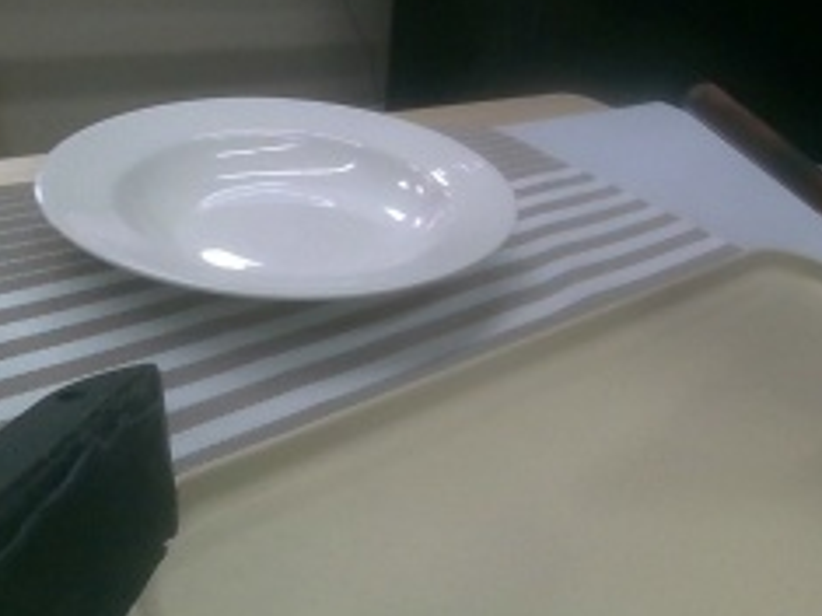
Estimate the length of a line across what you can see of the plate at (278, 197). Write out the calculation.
Physical size ≈ 20.5 cm
Edge pixels: (36, 184), (511, 212)
Apparent size = √((511 − 36)² + (212 − 184)²) = 476 px
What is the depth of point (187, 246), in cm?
34.1
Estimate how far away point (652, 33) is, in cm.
108.9
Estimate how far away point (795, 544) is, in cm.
24.8
